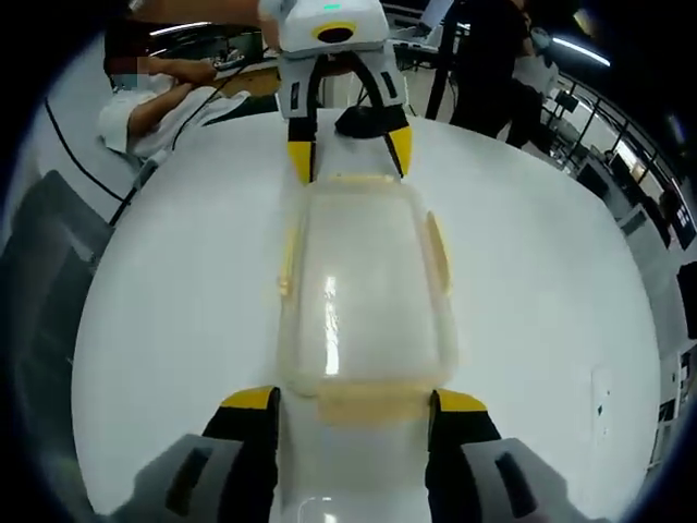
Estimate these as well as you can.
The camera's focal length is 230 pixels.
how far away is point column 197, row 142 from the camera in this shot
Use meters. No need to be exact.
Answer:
Point column 197, row 142 appears at a camera distance of 0.28 m.
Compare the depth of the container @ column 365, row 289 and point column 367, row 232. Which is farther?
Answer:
Comparing how far the container @ column 365, row 289 and point column 367, row 232 are from the camera, the farther is point column 367, row 232.
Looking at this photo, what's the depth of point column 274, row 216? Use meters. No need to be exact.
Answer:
Point column 274, row 216 sits 0.19 m from the camera.
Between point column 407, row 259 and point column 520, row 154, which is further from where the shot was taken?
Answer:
Out of point column 520, row 154 and point column 407, row 259, the one further from the camera is point column 520, row 154.
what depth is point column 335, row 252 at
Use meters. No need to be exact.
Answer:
In camera coordinates, point column 335, row 252 has a depth of 0.17 m.
